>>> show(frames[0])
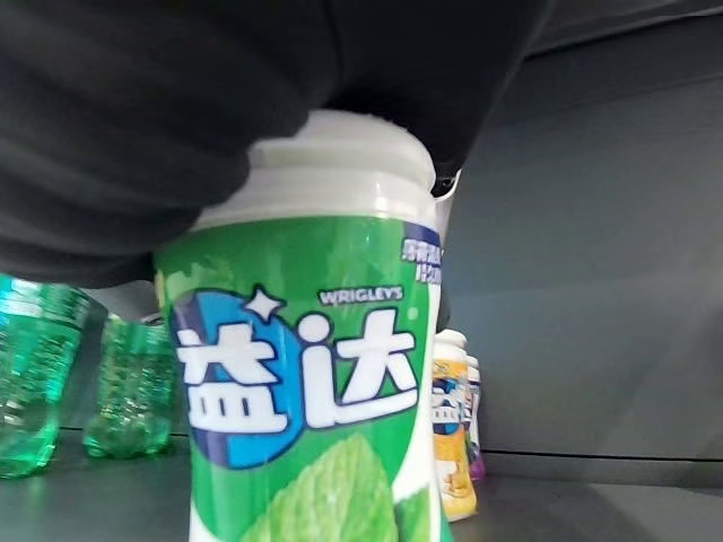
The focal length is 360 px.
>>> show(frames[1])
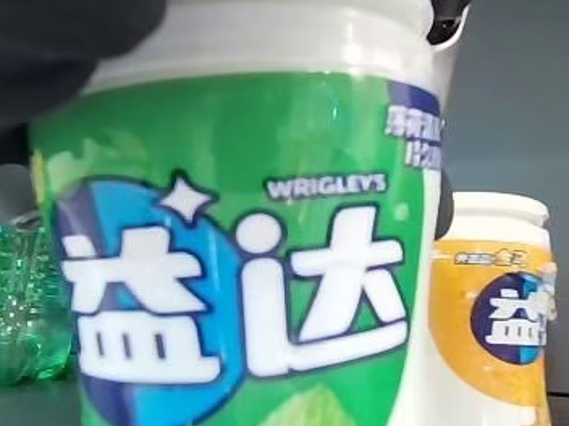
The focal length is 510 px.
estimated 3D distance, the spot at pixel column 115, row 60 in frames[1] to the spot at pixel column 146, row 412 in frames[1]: 4.3 cm
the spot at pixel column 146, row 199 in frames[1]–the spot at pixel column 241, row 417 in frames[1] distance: 2.8 cm
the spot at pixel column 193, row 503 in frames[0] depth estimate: 7.1 cm
